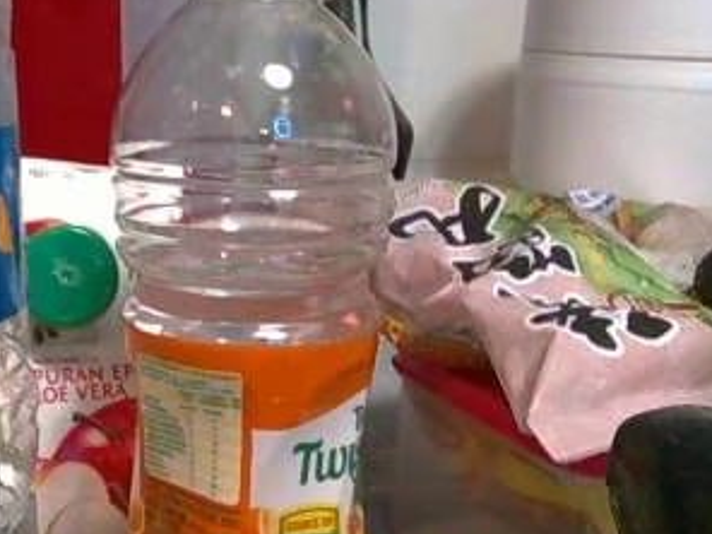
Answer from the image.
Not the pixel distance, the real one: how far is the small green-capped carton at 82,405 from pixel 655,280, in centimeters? Measured point to point, the small green-capped carton at 82,405 and pixel 655,280 are 14.8 cm apart.
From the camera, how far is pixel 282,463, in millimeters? Relative to the camera, pixel 282,463 sits at a depth of 190 mm.
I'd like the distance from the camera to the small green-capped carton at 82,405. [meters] The depth of the small green-capped carton at 82,405 is 0.259 m.
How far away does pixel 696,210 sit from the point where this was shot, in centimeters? The distance from the camera to pixel 696,210 is 29.8 cm.
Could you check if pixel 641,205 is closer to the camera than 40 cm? Yes.
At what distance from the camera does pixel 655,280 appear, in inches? The range from the camera to pixel 655,280 is 9.1 in.
